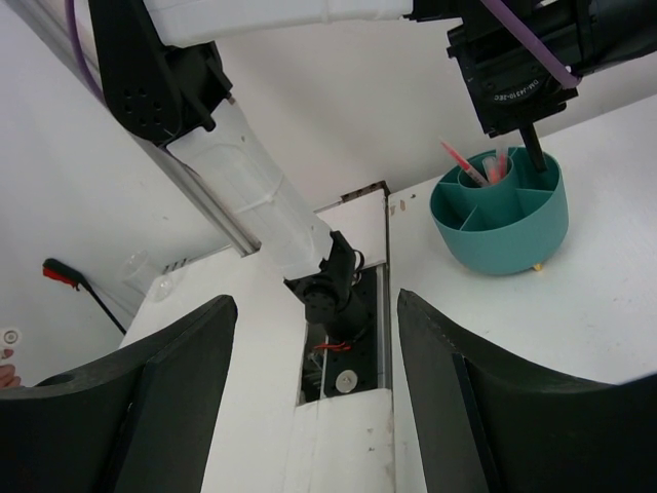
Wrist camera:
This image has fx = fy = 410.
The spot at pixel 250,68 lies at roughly 650 millimeters from the camera.
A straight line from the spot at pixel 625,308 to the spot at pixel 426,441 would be 393 millimeters long.
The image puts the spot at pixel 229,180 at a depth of 377 millimeters.
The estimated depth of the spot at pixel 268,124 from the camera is 714 millimeters.
